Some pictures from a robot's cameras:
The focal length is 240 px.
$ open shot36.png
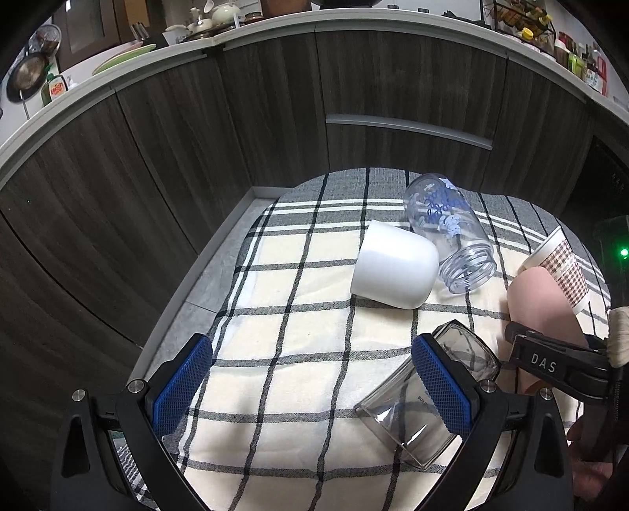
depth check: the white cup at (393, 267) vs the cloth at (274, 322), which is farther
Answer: Of the white cup at (393, 267) and the cloth at (274, 322), the more remote from the camera is the cloth.
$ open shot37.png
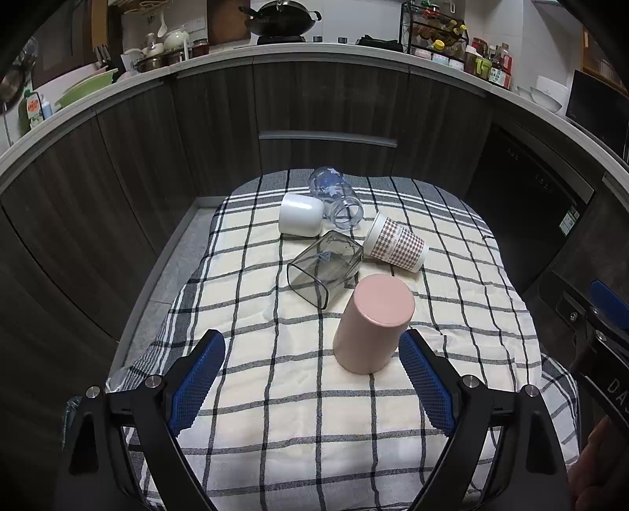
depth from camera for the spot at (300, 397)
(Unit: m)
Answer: The spot at (300, 397) has a depth from the camera of 0.242 m.
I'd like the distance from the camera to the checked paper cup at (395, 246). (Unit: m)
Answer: The distance between the camera and the checked paper cup at (395, 246) comes out to 0.334 m.
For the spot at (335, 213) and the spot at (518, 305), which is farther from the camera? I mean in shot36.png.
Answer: Seen from the camera, of the spot at (335, 213) and the spot at (518, 305) the further one is the spot at (335, 213).
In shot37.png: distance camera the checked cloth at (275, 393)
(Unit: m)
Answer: The z-distance from the camera to the checked cloth at (275, 393) is 0.244 m.
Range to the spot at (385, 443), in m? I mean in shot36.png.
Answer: The estimated depth of the spot at (385, 443) from the camera is 0.144 m.
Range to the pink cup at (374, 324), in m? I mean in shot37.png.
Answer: The distance between the lens and the pink cup at (374, 324) is 0.192 m.
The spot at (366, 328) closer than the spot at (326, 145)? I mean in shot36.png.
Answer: yes
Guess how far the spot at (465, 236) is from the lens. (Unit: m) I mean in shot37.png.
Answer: Relative to the camera, the spot at (465, 236) sits at a depth of 0.426 m.
